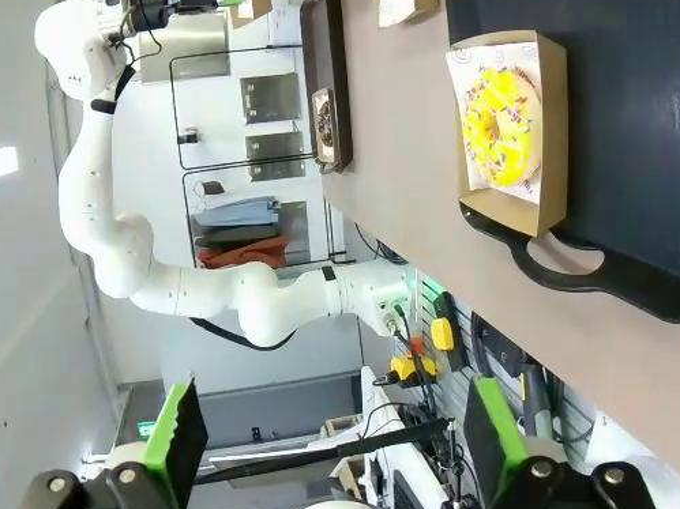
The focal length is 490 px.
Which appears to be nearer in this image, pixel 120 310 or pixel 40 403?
pixel 40 403

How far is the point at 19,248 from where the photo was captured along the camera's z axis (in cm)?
270.9

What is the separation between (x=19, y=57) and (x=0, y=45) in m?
0.29

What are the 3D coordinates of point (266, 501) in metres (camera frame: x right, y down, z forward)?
(-0.544, 1.855, 3.367)

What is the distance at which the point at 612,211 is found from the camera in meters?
0.29

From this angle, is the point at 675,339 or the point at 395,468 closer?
the point at 675,339

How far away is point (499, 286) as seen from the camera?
46.2 centimetres

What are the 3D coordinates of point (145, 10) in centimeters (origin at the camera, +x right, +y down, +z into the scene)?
(-33.0, -41.8, 72.8)

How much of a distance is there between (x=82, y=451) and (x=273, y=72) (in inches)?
134.70

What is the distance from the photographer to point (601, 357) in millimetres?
323

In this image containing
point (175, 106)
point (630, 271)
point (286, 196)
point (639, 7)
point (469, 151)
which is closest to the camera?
point (639, 7)

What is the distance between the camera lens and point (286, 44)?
149.00 inches

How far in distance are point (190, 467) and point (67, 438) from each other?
3724mm

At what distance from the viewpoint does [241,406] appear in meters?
4.54

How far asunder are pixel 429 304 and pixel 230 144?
132.60 inches

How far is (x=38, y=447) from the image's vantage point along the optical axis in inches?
100.36

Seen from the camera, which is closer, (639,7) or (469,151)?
(639,7)

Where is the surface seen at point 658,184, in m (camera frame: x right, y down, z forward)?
(0.188, -0.041, 0.248)

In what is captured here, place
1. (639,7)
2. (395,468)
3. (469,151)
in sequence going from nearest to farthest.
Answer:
(639,7), (469,151), (395,468)

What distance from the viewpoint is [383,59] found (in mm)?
675

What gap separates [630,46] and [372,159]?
571 mm

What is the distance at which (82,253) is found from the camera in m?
3.82

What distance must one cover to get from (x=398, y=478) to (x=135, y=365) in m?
3.88
